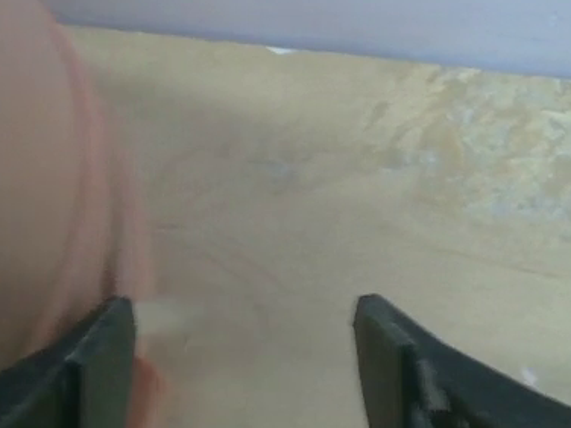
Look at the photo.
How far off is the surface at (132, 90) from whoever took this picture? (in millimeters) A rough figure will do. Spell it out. three hundred seventeen millimetres
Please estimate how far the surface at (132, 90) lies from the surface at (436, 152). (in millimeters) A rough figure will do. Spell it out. one hundred forty-seven millimetres
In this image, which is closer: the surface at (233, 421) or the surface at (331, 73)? the surface at (233, 421)
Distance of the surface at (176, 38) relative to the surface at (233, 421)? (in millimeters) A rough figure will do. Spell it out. one hundred eighty-six millimetres
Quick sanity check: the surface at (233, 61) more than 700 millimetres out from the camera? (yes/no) no
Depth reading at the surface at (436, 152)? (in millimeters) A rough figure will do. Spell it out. three hundred three millimetres
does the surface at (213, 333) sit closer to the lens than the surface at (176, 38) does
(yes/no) yes
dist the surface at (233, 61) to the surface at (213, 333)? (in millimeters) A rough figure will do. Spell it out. one hundred thirty-four millimetres
